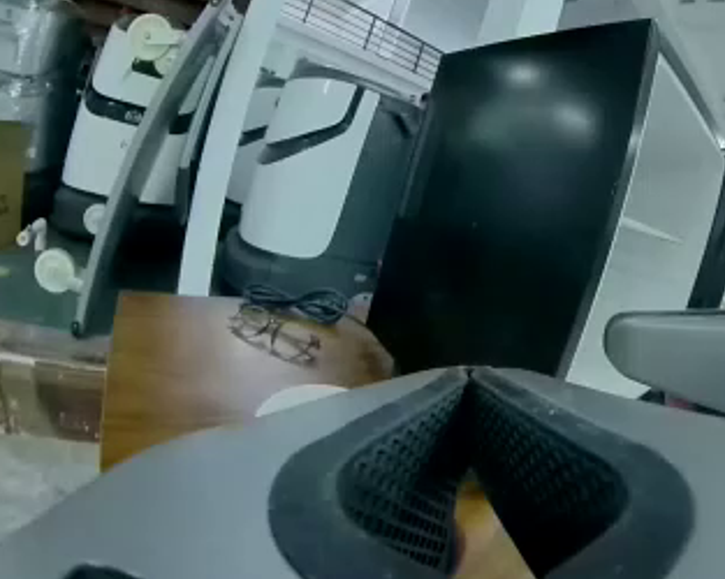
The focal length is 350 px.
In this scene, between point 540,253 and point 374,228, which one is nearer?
point 540,253

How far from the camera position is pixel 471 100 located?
0.426m

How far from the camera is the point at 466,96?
0.434 meters

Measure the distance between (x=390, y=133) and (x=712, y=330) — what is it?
66.13 inches

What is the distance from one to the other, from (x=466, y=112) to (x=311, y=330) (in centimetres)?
46.6

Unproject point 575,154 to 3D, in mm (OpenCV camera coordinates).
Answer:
(203, -127, 276)

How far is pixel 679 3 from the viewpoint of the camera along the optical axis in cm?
165.3

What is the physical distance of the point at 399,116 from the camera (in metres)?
1.555

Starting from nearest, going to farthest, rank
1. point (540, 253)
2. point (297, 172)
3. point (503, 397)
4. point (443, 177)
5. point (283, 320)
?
point (503, 397) → point (540, 253) → point (443, 177) → point (283, 320) → point (297, 172)

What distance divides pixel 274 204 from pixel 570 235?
1492 mm

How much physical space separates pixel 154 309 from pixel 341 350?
1.058 feet

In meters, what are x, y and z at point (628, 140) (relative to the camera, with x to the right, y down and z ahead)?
(0.226, -0.122, 0.222)

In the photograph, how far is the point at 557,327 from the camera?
0.306m

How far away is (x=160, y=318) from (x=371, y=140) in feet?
4.209

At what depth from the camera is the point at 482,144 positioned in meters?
0.405

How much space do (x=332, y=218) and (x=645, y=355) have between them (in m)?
1.597

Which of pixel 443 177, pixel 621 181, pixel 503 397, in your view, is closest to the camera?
pixel 503 397

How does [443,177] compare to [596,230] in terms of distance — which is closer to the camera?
[596,230]

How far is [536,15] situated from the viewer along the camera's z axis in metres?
1.120

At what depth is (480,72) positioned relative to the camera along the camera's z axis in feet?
1.326

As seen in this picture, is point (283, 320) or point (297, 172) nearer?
point (283, 320)

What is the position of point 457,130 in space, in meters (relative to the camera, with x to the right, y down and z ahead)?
(0.130, -0.227, 0.453)

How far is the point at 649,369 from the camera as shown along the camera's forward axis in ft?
0.325
